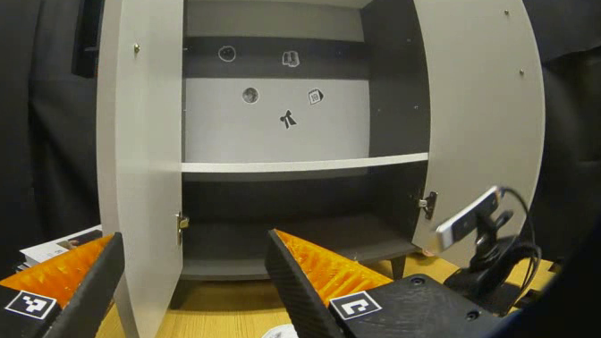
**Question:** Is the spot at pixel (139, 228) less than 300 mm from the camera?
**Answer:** Yes

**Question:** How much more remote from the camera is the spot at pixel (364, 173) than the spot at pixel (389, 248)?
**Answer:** 206 mm

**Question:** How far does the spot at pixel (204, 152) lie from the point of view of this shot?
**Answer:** 606 mm

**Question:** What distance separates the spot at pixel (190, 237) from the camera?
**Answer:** 519 mm

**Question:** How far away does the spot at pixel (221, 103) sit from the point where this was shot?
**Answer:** 587 mm

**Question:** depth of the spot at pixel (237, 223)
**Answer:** 619 mm

